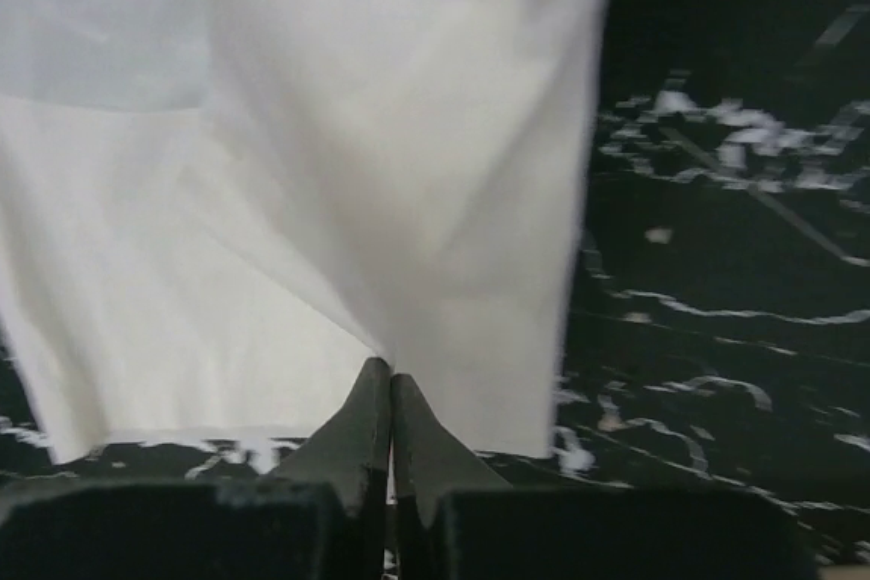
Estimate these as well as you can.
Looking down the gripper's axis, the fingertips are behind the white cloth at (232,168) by 56 mm.
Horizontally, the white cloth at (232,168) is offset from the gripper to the left.
